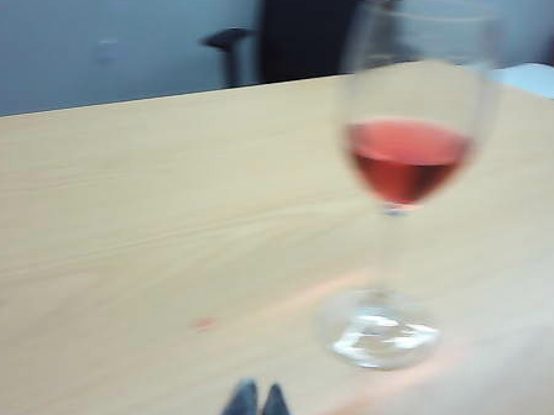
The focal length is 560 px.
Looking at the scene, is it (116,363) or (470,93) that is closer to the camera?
(470,93)

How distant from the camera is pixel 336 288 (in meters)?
0.41

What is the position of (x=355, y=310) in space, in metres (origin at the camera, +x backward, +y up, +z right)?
(-0.382, -0.070, 0.053)

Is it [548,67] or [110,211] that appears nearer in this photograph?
[110,211]

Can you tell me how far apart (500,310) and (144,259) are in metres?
0.26

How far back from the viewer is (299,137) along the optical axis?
662mm

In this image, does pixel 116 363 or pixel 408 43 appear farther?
pixel 116 363

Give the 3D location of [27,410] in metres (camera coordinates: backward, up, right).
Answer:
(-0.310, -0.106, -0.130)

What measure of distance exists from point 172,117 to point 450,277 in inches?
16.83

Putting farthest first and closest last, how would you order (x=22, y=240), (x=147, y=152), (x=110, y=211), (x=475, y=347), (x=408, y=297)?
(x=147, y=152)
(x=110, y=211)
(x=22, y=240)
(x=408, y=297)
(x=475, y=347)

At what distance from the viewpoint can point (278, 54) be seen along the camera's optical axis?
1.98 m

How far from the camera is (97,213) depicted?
1.625 feet

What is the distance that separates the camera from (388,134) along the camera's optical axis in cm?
26.4

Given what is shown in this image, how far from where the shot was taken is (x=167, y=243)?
1.491ft

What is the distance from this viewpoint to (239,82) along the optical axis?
6.508ft

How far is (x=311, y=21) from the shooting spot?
192.6 cm

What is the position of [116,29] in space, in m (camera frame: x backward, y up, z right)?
(-1.931, 0.609, -0.543)

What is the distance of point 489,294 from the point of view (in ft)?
1.31

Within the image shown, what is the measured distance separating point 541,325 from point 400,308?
0.09 metres

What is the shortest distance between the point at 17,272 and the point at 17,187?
5.72 inches

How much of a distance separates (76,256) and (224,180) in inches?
6.55

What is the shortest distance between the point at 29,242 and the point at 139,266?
0.10 metres

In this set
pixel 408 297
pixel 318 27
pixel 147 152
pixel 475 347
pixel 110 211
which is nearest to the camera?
pixel 475 347
